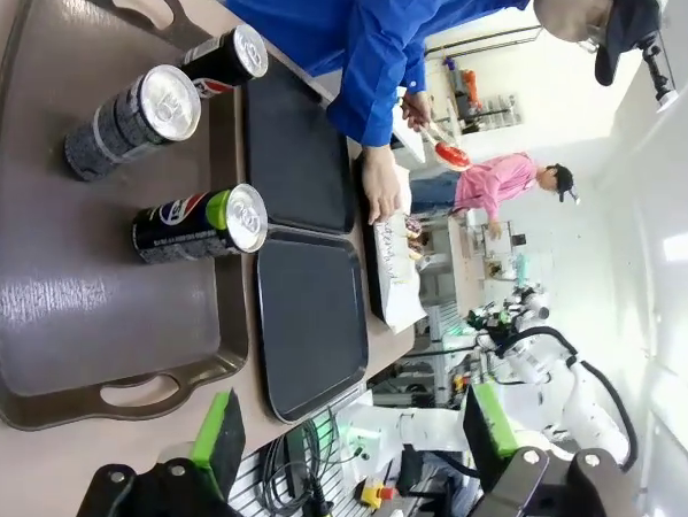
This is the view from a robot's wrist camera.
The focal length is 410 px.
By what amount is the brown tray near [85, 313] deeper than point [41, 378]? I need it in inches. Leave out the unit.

1.8

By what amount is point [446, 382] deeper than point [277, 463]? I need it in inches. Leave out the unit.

94.6

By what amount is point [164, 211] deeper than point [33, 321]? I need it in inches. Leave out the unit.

3.0

